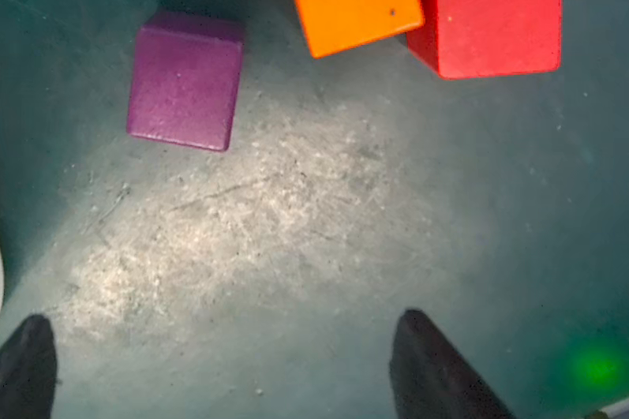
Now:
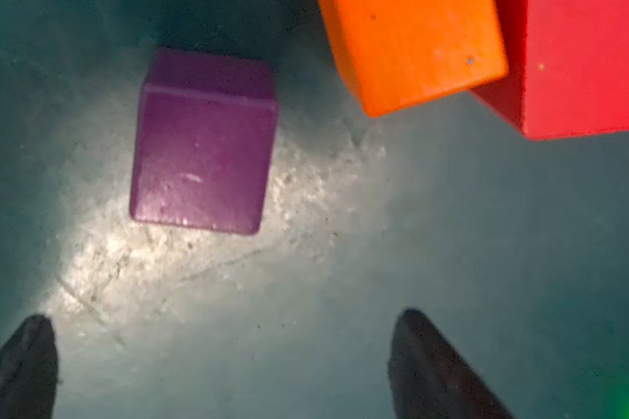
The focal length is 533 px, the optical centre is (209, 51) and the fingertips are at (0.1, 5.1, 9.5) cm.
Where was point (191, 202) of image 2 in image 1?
[174, 122]
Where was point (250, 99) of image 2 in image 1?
[221, 40]
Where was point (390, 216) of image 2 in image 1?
[348, 158]
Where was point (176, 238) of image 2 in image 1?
[170, 173]
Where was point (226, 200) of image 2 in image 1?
[202, 121]
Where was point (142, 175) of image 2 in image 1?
[136, 99]
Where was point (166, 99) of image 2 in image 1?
[156, 37]
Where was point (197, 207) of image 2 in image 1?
[179, 126]
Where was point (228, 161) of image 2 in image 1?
[204, 88]
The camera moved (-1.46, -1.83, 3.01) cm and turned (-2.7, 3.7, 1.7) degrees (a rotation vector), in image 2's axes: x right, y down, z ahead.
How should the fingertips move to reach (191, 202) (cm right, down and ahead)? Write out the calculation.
Match in image 1: (174, 122)
Lens distortion: small
Corrected for the turn = (174, 122) rotated by (2.7, -3.7, -1.7) degrees = (141, 98)
Parallax in y = 98 − 202 = -104 px
Pixels from centre = 98 − 51 = 47 px
Depth = (focal length × move down − pixels from centre × move ahead) ÷ parallax = (533 × (-1.83) − 47 × 3.01) ÷ (-104) = (-975.39 − 141.47) ÷ (-104) = -1116.86 ÷ (-104) = 10.7 cm
Right of the camera ≈ -0.4 cm
Down from the camera ≈ 2.9 cm
Offset = (right, down, depth) − fingertips = (-0.4, 2.9, 10.7) − (0.1, 5.1, 9.5) = (-0.5, -2.2, 1.2) cm
Between the fingers? no
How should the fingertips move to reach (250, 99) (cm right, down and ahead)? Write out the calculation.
Match in image 1: (221, 40)
Lens distortion: small
Corrected for the turn = (221, 40) rotated by (2.7, -3.7, -1.7) degrees = (186, 15)
Parallax in y = 15 − 99 = -84 px
Pixels from centre = 15 − 51 = -36 px
Depth = (focal length × move down − pixels from centre × move ahead) ÷ parallax = (533 × (-1.83) − (-36) × 3.01) ÷ (-84) = (-975.39 − (-108.36)) ÷ (-84) = -867.03 ÷ (-84) = 10.3 cm
Right of the camera = (x − centre x) × depth ÷ focal length = (250 − 209) × 10.3 ÷ 533 = 0.8 cm
Down from the camera = (y − centre y) × depth ÷ focal length = (99 − 51) × 10.3 ÷ 533 = 0.9 cm
Offset = (right, down, depth) − fingertips = (0.8, 0.9, 10.3) − (0.1, 5.1, 9.5) = (0.7, -4.2, 0.8) cm
Between the fingers? no
